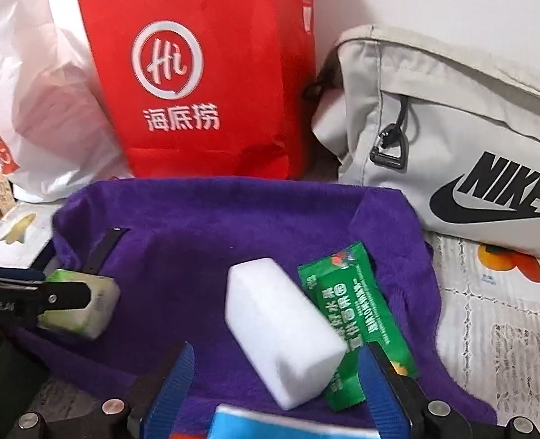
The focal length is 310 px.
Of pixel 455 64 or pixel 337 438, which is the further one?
pixel 455 64

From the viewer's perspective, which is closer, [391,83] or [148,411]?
[148,411]

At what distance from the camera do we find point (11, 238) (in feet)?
1.12

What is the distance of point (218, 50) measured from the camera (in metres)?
0.25

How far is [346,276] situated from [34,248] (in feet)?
1.23

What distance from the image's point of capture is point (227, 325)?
0.21 m

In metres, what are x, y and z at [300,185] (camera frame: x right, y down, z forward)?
(0.028, -0.032, 0.284)

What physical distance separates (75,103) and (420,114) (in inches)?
15.53

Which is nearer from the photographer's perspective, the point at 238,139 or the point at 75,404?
the point at 75,404

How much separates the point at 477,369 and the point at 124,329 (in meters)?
0.27

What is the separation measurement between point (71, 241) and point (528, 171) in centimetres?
44.4

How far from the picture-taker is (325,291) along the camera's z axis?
217mm

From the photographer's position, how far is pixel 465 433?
0.05 meters

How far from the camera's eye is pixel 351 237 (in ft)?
0.84

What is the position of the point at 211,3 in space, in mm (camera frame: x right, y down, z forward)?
(-51, -191, 219)

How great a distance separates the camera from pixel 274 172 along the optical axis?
316 mm

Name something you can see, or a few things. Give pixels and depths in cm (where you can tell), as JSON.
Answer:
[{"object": "grey Nike bag", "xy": [486, 141], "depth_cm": 20.4}, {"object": "white plastic bag", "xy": [28, 91]}, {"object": "red paper bag", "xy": [199, 61], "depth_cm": 25.7}, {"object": "white sponge block", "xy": [282, 332], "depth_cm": 15.2}, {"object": "green sachet", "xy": [350, 307], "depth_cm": 19.6}]

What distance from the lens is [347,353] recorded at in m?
0.17
